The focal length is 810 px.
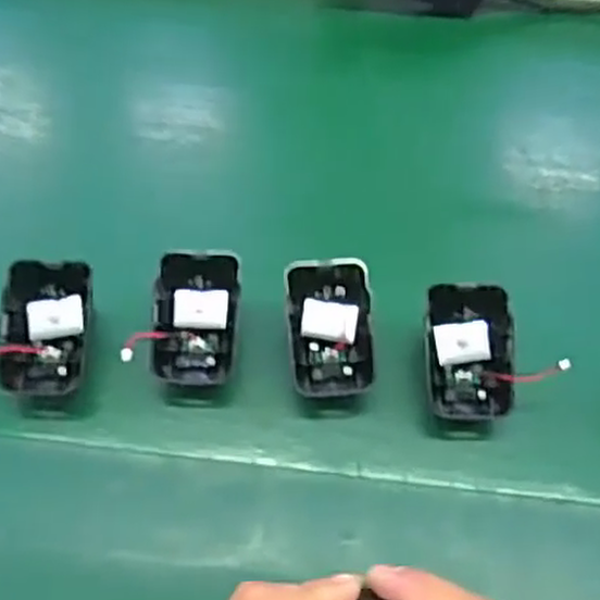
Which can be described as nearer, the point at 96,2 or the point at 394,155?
the point at 96,2

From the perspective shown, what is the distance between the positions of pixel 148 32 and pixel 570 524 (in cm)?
58.5

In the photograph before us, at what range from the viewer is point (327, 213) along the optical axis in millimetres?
862

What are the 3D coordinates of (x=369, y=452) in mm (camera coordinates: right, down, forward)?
(35, 77, 411)

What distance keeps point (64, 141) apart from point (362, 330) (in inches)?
18.52

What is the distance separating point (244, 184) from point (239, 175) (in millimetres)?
11

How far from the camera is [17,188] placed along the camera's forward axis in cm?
78.2

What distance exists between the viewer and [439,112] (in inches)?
31.76

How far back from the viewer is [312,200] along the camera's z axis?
2.812 ft

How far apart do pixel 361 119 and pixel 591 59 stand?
226 millimetres

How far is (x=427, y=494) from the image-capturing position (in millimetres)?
381

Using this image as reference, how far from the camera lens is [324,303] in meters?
0.425

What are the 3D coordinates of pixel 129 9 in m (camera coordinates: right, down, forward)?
(-0.159, -0.271, 0.742)

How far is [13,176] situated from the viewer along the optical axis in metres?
0.776

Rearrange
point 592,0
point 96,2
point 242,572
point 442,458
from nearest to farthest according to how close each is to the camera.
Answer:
point 242,572 < point 442,458 < point 592,0 < point 96,2

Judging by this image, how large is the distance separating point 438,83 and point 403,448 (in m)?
0.481

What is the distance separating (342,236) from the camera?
866 mm

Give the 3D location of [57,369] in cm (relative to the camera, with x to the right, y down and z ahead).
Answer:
(-12.4, 3.5, 41.7)

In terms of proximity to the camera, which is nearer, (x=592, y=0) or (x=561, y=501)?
(x=561, y=501)

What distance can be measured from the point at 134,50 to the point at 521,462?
540mm

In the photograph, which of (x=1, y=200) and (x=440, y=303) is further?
(x=1, y=200)

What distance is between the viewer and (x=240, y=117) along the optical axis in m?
0.801

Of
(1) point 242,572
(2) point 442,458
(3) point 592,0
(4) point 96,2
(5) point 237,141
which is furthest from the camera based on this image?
(5) point 237,141
